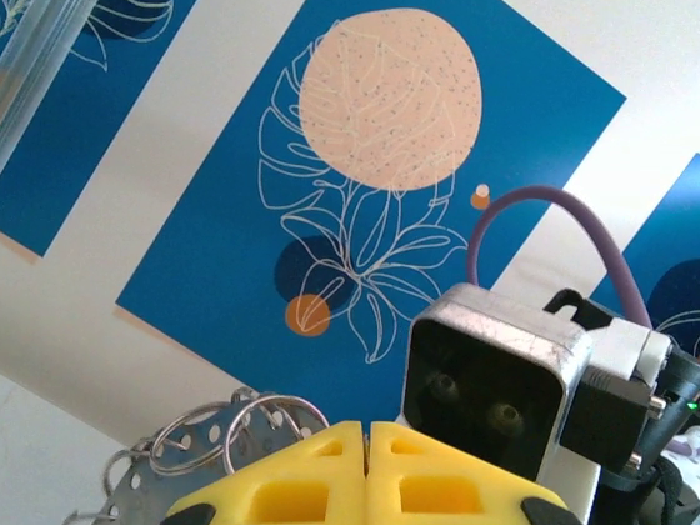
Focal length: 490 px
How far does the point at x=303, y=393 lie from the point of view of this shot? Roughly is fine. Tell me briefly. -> 27 inches from the camera.
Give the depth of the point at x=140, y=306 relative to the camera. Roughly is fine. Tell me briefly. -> About 27 inches.
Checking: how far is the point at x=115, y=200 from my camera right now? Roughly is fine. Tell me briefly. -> I'd say 26 inches.
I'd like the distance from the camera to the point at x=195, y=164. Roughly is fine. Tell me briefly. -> Depth: 26 inches.
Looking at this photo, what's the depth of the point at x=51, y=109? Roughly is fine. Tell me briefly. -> The camera is 25 inches from the point at x=51, y=109.
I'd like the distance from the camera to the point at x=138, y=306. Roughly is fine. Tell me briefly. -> Roughly 27 inches.
